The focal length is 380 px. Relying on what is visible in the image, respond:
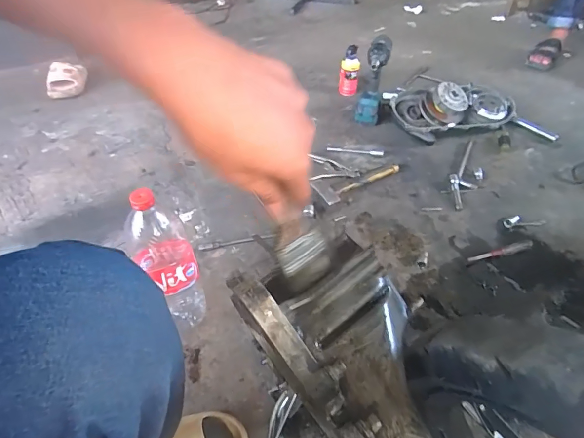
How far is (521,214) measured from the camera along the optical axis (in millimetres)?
956

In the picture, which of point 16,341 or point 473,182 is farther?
point 473,182

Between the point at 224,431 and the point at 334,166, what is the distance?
74.4 cm

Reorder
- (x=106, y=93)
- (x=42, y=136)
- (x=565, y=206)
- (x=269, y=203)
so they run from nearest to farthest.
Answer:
1. (x=269, y=203)
2. (x=565, y=206)
3. (x=42, y=136)
4. (x=106, y=93)

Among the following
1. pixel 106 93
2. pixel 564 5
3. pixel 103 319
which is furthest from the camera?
pixel 564 5

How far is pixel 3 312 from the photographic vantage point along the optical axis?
0.183 meters

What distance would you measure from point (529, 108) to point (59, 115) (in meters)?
1.626

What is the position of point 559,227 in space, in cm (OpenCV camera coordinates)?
(65.7, 2.1, 92.6)

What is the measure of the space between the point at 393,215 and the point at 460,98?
0.471 m

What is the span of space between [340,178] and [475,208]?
1.180 feet

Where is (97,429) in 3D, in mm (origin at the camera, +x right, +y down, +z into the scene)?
(-97, 105, 192)

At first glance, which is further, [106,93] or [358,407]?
[106,93]

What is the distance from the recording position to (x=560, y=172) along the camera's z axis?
107.2cm

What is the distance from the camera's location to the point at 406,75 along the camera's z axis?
5.319 feet

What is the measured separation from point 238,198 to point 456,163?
0.647m

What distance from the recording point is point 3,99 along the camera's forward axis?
137.7cm

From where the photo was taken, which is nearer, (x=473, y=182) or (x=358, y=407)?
(x=358, y=407)

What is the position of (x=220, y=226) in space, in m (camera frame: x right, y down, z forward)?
(-0.175, 0.019, 0.940)

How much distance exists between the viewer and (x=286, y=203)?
292mm

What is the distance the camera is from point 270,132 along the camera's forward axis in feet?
0.757

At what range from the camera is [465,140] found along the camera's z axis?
46.95 inches

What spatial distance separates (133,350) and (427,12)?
97.16 inches

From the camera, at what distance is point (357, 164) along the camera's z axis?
111.9 centimetres
